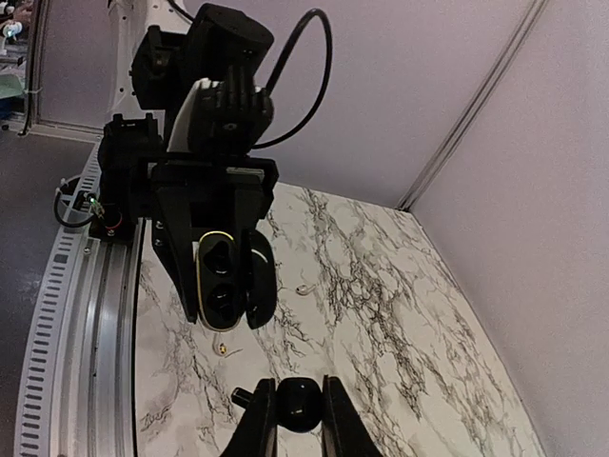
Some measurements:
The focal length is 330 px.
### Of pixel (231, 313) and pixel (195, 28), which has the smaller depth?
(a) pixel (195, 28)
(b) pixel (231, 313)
b

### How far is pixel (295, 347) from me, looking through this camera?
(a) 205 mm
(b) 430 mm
b

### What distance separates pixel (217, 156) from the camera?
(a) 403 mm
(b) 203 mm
b

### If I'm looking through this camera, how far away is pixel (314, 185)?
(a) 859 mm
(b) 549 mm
a

